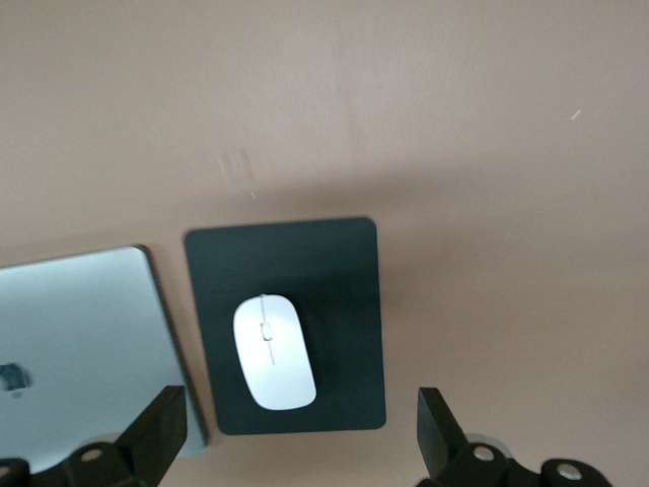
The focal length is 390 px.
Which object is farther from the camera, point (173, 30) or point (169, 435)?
point (173, 30)

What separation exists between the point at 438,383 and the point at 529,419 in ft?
0.318

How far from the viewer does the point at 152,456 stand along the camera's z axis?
123mm

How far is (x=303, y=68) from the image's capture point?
0.291 metres

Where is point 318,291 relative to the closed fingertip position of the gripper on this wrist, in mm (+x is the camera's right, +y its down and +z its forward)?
(3, -25, 174)

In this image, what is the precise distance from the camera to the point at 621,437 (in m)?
0.370

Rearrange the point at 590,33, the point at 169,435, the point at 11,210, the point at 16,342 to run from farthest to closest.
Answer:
the point at 16,342, the point at 11,210, the point at 590,33, the point at 169,435

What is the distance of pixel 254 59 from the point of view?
11.42 inches

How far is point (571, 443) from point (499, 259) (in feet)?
0.674

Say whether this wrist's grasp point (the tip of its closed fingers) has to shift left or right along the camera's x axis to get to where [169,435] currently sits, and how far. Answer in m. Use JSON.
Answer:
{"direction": "left", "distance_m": 0.045}

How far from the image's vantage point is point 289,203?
31.9cm

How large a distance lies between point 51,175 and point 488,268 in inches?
14.50

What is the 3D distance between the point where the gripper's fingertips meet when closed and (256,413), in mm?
237

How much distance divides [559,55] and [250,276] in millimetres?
291

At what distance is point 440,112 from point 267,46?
13.8cm

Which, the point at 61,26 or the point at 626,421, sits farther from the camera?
the point at 626,421

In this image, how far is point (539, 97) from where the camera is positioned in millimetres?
291

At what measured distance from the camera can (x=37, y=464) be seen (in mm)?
387

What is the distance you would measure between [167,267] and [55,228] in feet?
0.326

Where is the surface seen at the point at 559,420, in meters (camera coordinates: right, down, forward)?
(0.218, 0.163, 0.367)

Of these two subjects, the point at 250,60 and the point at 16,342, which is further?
the point at 16,342

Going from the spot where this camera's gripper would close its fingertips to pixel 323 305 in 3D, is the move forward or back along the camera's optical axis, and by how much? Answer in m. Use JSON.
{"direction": "forward", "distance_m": 0.178}

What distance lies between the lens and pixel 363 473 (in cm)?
39.0

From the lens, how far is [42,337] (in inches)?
13.63

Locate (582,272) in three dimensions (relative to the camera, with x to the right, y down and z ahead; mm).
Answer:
(214, 21, 327)

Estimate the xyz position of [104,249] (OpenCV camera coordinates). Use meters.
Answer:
(-0.190, 0.001, 0.333)

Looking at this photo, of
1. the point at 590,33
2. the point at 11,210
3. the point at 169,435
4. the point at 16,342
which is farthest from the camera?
the point at 16,342
